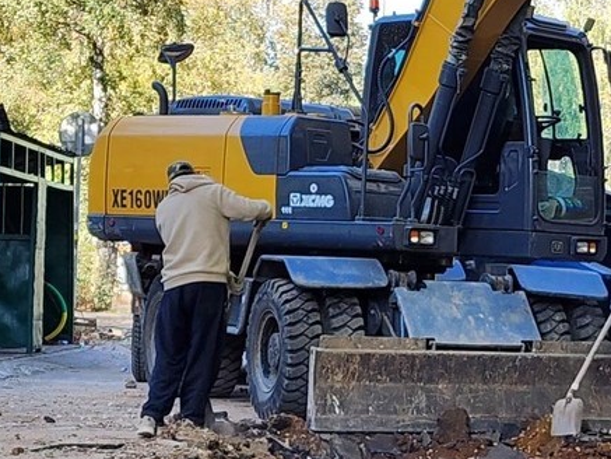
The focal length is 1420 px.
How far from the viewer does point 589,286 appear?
37.6 feet

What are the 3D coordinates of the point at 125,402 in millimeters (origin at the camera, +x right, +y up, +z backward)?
(-1597, -1538, -12772)

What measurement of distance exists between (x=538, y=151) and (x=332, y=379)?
109 inches

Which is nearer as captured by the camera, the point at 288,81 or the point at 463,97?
the point at 463,97

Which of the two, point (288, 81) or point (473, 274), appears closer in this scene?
point (473, 274)

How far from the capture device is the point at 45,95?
1126 inches

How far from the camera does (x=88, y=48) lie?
26538 mm

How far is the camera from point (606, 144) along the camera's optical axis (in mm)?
12409

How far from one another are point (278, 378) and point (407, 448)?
124 centimetres

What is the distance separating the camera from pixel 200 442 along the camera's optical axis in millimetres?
9540

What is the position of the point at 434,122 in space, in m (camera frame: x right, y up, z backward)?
(1.03, 0.85, -11.36)

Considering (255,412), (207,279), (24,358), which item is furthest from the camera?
(24,358)

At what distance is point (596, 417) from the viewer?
1056 centimetres

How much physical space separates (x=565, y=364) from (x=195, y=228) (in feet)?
9.82

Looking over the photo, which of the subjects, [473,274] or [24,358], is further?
[24,358]

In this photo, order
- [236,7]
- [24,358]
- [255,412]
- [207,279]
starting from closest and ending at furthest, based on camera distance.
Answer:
1. [207,279]
2. [255,412]
3. [24,358]
4. [236,7]

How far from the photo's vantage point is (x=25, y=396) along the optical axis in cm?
1326

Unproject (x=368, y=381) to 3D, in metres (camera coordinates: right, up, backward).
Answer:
(0.46, -1.12, -10.42)

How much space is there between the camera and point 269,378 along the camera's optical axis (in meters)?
11.4

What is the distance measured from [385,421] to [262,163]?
108 inches

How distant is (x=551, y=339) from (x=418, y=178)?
1.67 metres

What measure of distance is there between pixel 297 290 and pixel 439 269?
1.47 meters

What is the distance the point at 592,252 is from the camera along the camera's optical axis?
12.1 metres
